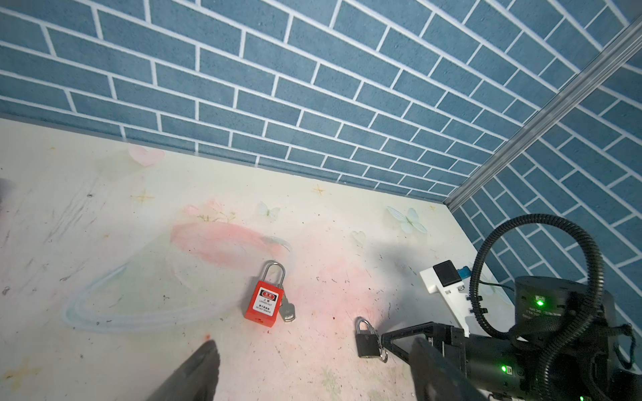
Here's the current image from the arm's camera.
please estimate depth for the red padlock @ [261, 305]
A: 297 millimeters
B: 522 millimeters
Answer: A
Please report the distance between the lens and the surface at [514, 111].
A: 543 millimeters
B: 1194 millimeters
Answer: A
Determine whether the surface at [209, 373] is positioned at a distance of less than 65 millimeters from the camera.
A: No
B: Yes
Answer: A
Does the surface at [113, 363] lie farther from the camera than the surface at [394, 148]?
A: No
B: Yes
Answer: A
